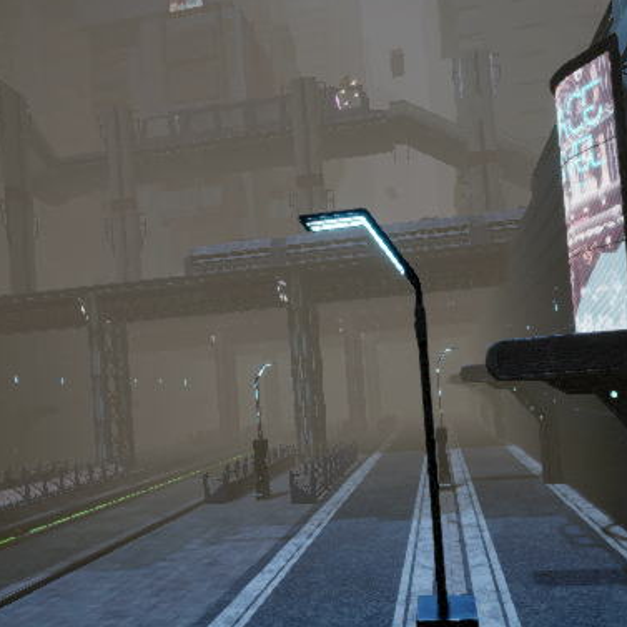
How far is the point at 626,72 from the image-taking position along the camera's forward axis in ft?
38.2

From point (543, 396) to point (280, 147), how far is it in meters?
36.5

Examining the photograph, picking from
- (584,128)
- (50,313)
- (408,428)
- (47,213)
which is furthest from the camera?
(47,213)

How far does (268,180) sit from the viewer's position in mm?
65301

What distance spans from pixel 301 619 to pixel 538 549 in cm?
627

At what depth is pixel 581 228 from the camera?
50.8ft

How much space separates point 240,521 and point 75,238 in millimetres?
68493

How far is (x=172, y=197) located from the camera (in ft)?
198

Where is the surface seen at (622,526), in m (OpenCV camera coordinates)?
(8.46, 5.81, 13.17)

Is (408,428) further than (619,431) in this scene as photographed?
Yes

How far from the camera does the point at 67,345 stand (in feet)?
175

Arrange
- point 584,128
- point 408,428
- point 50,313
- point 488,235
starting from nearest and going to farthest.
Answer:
point 584,128, point 488,235, point 50,313, point 408,428

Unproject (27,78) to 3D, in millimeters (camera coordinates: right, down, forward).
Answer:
(-40396, -32816, 85934)

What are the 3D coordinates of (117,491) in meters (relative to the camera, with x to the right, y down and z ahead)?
(-10.85, 10.12, 30.03)

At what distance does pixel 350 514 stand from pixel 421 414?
60.8 metres

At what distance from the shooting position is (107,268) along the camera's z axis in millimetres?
67864

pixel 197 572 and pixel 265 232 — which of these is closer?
pixel 197 572

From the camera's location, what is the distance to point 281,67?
262 ft

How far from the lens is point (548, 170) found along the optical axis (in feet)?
63.6

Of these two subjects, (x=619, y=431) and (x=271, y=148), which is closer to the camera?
(x=619, y=431)

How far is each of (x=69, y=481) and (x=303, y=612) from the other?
79.8 ft

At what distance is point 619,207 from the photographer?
12817 mm

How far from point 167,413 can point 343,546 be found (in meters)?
59.2
